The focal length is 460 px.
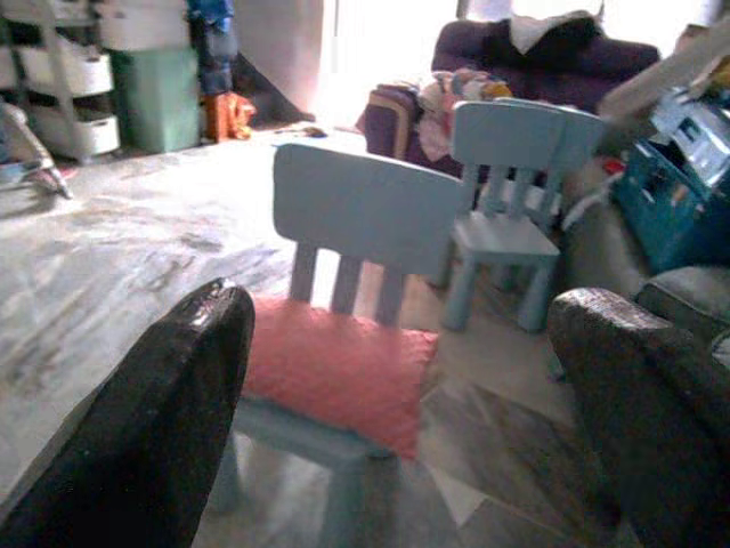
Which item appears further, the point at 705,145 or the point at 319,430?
the point at 705,145

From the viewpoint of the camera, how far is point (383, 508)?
3.157ft

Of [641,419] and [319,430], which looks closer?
[641,419]

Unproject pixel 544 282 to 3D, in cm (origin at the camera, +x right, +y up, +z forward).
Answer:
(55.7, -4.2, 146.5)

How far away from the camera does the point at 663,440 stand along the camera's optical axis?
0.07 m

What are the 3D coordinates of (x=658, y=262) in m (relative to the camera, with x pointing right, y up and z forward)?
(0.590, 0.014, 0.945)

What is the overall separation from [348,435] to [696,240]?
0.71 meters

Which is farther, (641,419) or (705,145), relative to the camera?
(705,145)

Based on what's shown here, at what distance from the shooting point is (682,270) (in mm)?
811

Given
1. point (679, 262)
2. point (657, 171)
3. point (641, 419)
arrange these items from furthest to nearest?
point (657, 171), point (679, 262), point (641, 419)

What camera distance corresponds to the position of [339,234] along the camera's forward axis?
88.9 centimetres

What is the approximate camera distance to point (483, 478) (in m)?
1.05

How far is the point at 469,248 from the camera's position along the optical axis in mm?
1386

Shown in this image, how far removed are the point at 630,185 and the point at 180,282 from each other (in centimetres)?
141.4

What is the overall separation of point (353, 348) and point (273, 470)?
40.7 centimetres

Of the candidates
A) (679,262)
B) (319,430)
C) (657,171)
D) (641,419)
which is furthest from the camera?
(657,171)

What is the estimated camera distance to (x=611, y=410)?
8.2 cm

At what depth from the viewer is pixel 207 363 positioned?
0.245 feet

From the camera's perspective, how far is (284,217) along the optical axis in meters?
0.92

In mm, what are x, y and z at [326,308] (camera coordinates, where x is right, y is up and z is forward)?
(-78, -77, 911)

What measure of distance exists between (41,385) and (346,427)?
87.9 cm

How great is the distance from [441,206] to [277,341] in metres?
0.37
